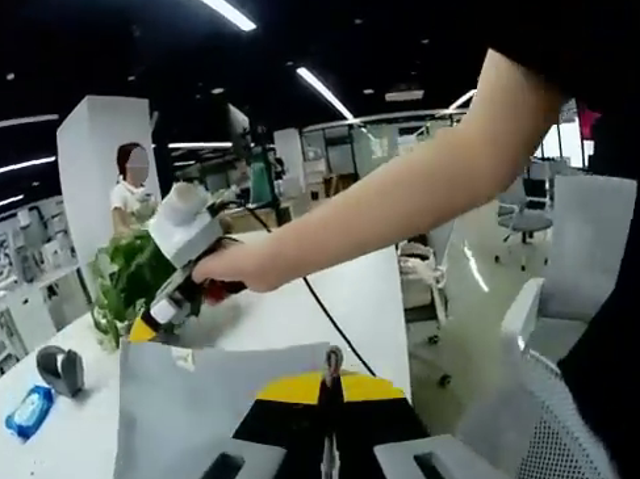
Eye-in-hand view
the point at [142, 286] depth value - 0.51 meters
the point at [182, 190] depth - 0.25 meters
range to the point at [121, 249] - 0.50 meters
the point at [457, 323] depth - 1.69 meters
camera-nearest of the point at [377, 134] and the point at [320, 45] - the point at [320, 45]
